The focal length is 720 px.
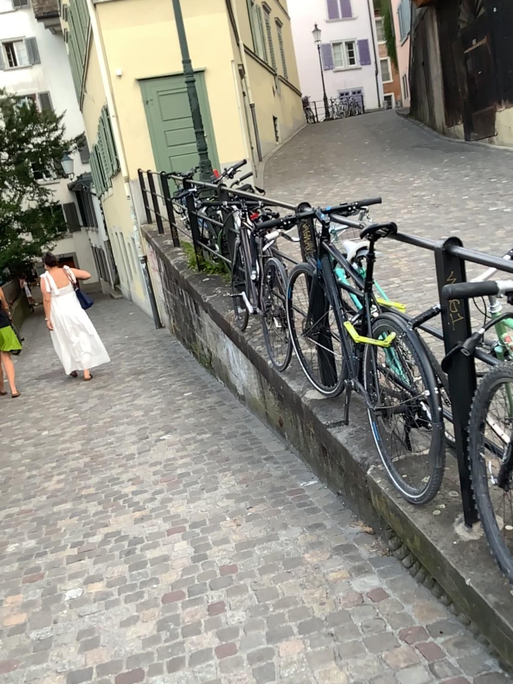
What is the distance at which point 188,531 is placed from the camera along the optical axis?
3616mm

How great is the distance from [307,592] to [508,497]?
917mm

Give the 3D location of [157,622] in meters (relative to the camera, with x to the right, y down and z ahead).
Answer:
(-0.38, 1.09, 2.78)

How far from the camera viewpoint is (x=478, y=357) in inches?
88.6

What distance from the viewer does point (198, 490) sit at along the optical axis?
164 inches

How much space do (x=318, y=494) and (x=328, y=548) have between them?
0.68m

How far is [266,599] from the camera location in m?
2.78

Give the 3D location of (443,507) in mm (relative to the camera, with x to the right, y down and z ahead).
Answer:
(650, 574, 2467)

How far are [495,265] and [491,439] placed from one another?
71 cm

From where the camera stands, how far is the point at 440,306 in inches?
91.4

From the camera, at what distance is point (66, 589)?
3.24 meters

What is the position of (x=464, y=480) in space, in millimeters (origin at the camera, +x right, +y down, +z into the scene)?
(681, 453, 2334)

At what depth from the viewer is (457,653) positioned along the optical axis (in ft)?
7.27

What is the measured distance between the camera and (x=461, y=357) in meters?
2.32

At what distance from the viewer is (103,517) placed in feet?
13.3
